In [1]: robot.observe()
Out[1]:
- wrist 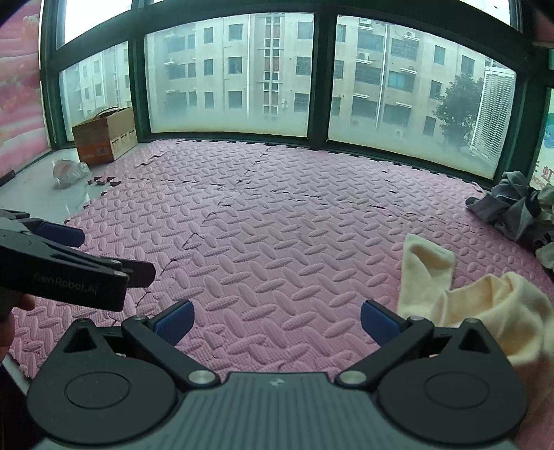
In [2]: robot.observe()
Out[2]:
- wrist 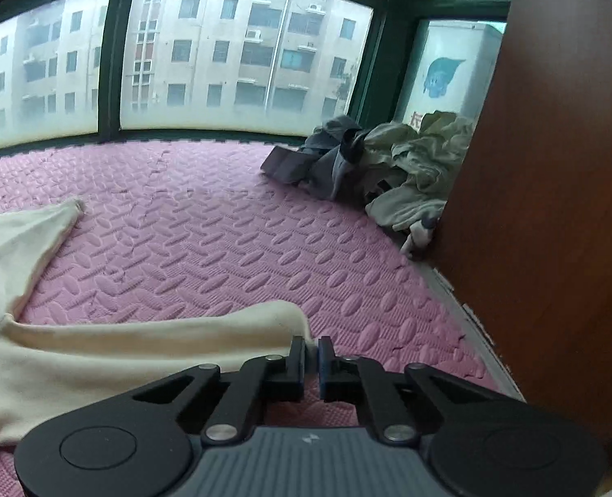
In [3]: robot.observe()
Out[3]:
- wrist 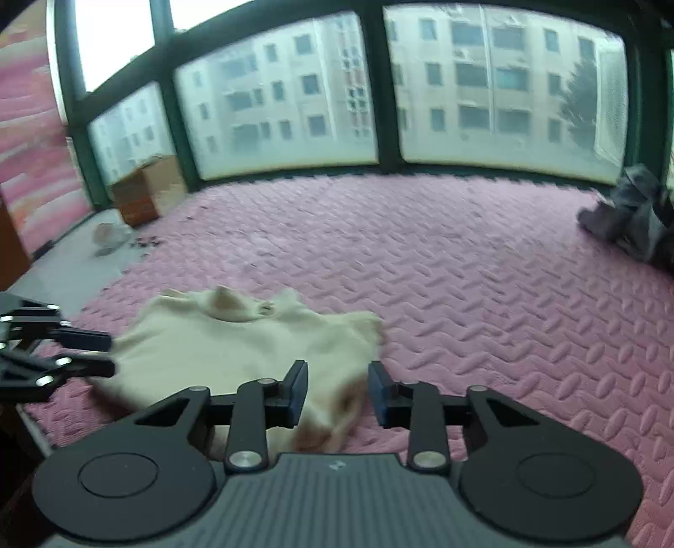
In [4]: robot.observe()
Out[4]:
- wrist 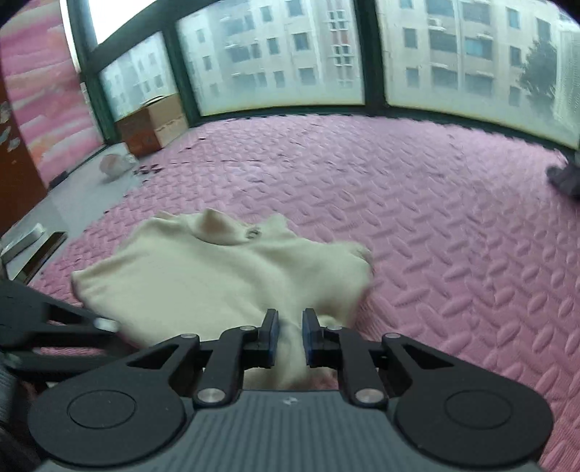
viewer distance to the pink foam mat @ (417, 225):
0.255 m.
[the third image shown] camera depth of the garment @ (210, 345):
0.257 m.
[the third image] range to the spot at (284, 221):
0.517 m.
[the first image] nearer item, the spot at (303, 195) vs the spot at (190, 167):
The spot at (303, 195).
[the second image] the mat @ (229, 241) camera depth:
0.312 m.
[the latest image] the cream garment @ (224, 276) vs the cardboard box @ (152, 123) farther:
The cardboard box.
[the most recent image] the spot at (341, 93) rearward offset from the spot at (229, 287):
0.401 m.
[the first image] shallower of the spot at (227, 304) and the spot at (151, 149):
The spot at (227, 304).
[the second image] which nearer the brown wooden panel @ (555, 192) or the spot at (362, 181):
The brown wooden panel @ (555, 192).
